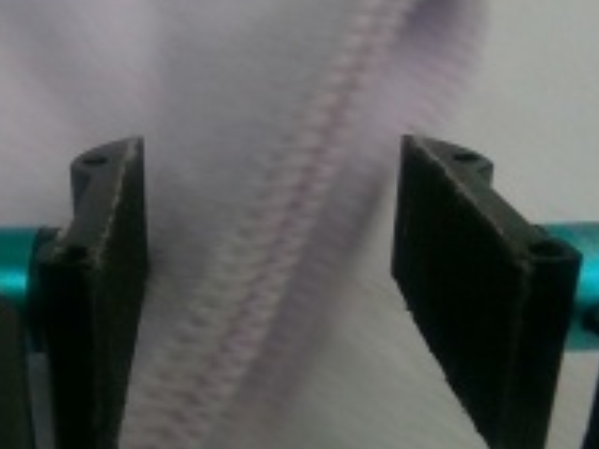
Find the distance between pixel (248, 402) and the stitched hem at (293, 219).
(a) 3.7 centimetres (b) 13.8 centimetres (c) 8.9 centimetres (d) 5.8 centimetres
(a) 3.7 centimetres
What distance separates pixel (161, 4) from the camera?
(a) 2.3 centimetres (b) 16.4 centimetres (c) 4.4 centimetres (d) 8.5 centimetres
(b) 16.4 centimetres
For the log: distance between pixel (488, 351) and pixel (187, 293)?
(a) 6.8 centimetres (b) 11.0 centimetres (c) 2.6 centimetres (d) 4.2 centimetres
(a) 6.8 centimetres
Where along the depth axis is the stitched hem at (293, 219), counting from the camera?
(a) 28.3 centimetres (b) 7.2 centimetres (c) 14.3 centimetres
(c) 14.3 centimetres
the camera and pixel (248, 402) more than 30 centimetres apart?
(a) No (b) Yes
(a) No
Camera-to-pixel (469, 62) range?
(a) 7.9 centimetres (b) 34.5 centimetres (c) 16.5 centimetres
(c) 16.5 centimetres
